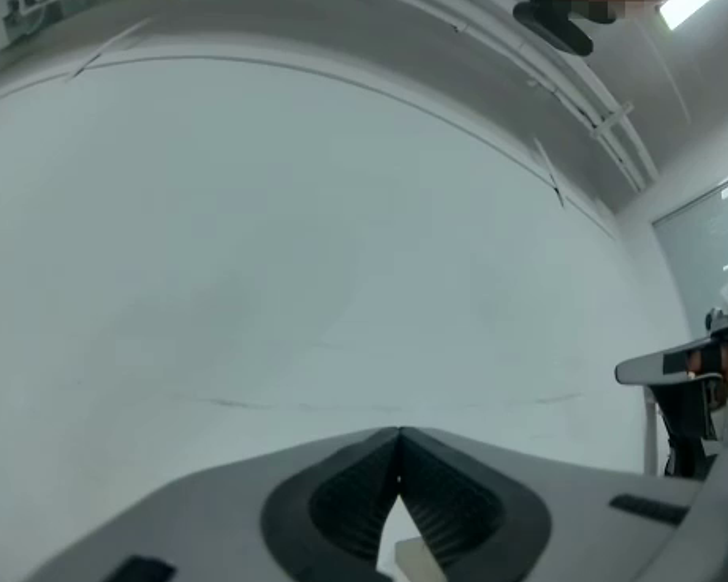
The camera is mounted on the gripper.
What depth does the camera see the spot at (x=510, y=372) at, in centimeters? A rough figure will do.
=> 48
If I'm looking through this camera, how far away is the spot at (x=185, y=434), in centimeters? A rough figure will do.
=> 28
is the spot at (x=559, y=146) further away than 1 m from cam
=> yes
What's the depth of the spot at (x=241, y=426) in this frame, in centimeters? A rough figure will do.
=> 31
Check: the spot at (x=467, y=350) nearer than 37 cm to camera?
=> no
